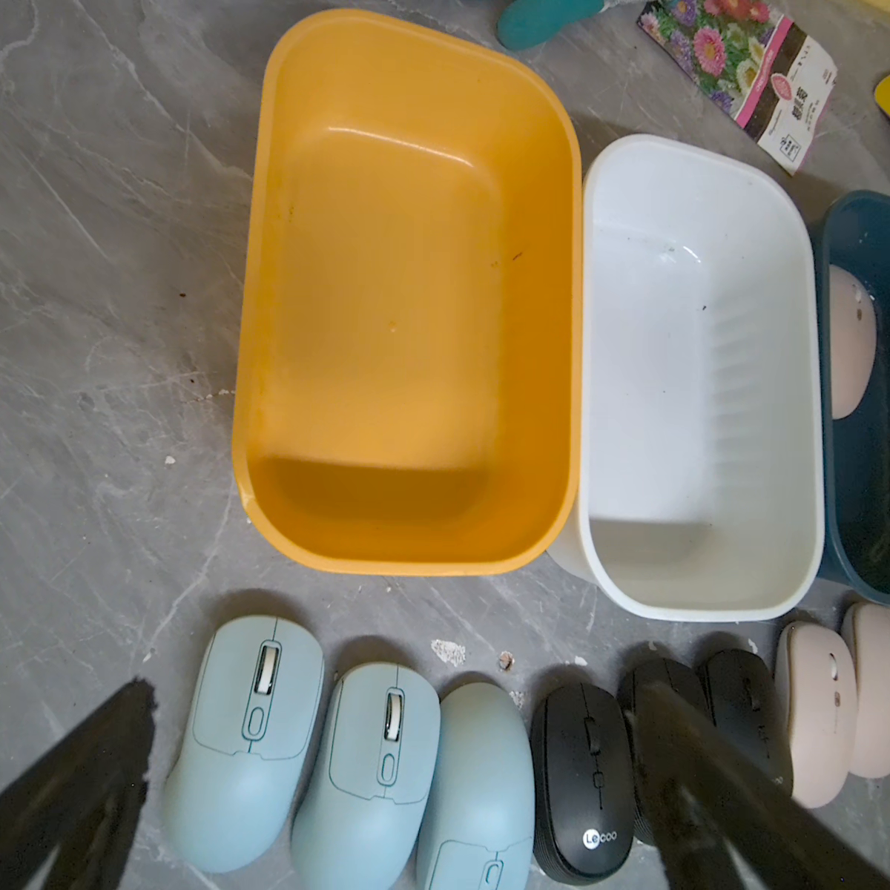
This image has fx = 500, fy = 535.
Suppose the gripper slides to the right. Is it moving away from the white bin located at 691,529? No
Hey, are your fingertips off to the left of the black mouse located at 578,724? Yes
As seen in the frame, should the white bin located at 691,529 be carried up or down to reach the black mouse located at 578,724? Down
